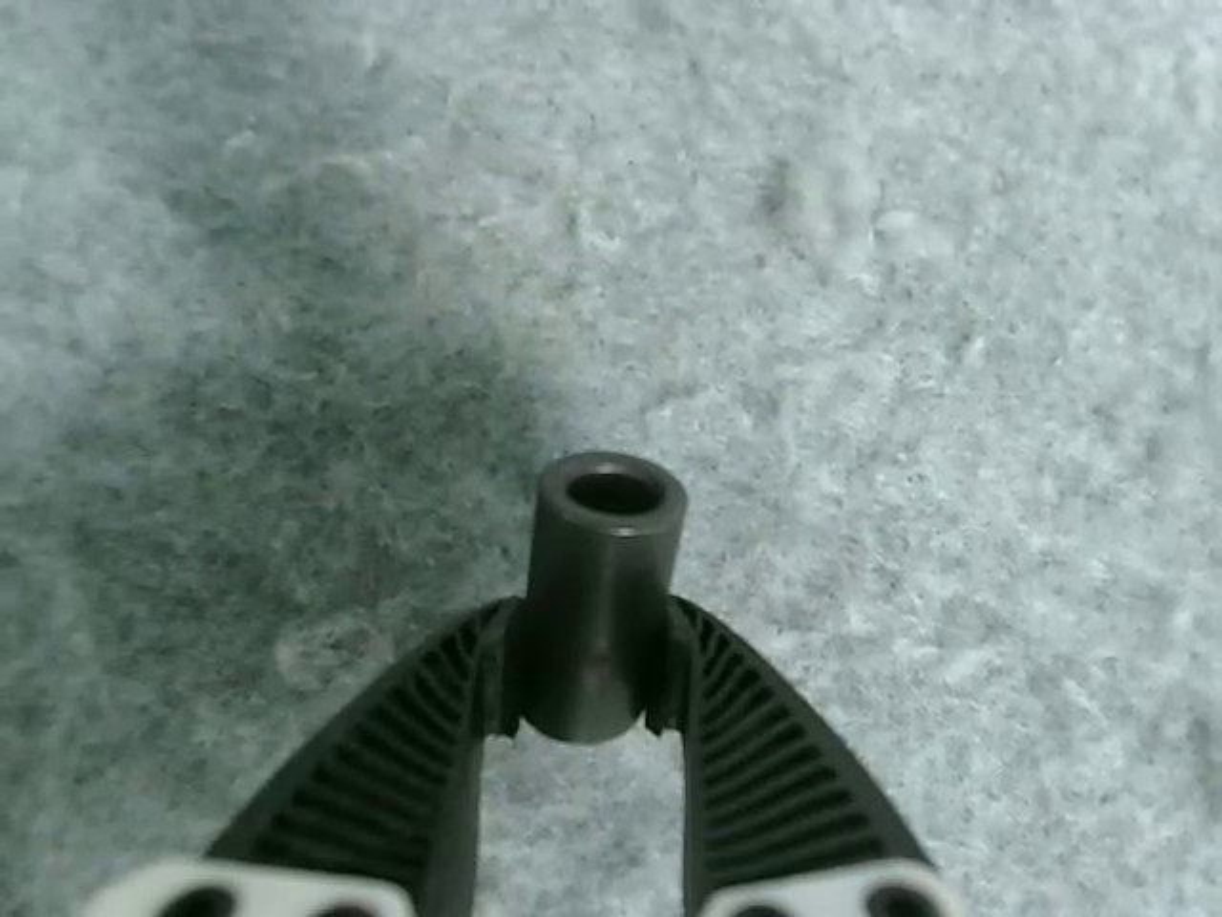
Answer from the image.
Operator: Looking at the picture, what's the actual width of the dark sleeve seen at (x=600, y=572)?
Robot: 1.9 centimeters
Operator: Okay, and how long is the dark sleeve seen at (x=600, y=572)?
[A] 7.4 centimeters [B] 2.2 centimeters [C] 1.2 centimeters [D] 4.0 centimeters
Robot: [D] 4.0 centimeters
